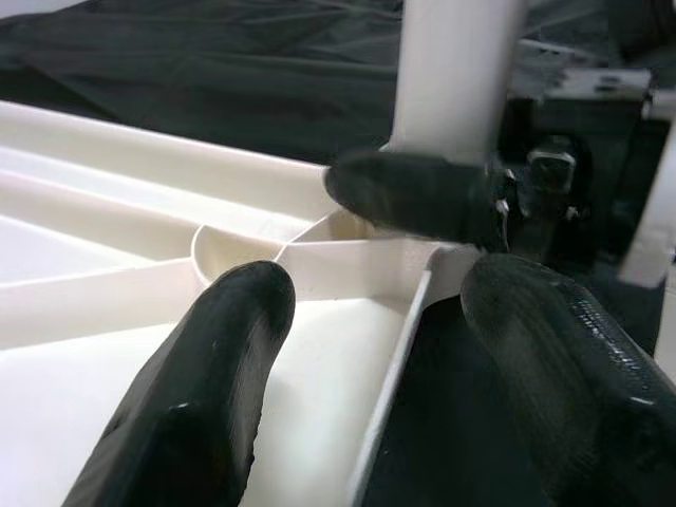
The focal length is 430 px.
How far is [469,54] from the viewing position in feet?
0.396

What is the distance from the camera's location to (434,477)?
0.472 feet

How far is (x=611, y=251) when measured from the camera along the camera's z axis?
11.4 centimetres

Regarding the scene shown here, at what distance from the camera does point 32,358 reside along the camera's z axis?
0.499ft

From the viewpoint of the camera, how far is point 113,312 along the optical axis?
0.510 ft

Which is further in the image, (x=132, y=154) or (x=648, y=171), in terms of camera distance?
(x=132, y=154)

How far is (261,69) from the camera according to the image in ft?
1.305

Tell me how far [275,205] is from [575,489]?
16.5 centimetres

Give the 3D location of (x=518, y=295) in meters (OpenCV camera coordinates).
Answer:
(0.032, 0.008, 0.077)

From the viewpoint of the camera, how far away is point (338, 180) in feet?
0.469

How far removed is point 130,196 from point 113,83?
0.180 m

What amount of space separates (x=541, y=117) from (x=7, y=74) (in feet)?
1.261

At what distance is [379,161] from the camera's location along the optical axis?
0.433ft

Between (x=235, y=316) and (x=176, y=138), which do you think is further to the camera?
(x=176, y=138)

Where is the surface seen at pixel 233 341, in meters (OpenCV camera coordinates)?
(-0.017, 0.014, 0.066)

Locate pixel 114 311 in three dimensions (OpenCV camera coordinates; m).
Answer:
(-0.084, 0.021, 0.155)

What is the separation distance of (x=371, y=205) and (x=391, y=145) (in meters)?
0.027

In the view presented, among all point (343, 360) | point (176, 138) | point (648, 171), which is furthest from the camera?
point (176, 138)

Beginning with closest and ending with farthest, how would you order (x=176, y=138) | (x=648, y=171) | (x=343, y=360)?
(x=648, y=171)
(x=343, y=360)
(x=176, y=138)

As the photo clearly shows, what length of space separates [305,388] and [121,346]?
2.74 inches

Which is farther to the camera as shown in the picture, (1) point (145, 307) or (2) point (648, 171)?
(1) point (145, 307)

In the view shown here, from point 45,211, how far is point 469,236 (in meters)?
0.199

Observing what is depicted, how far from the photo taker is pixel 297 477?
0.124 metres
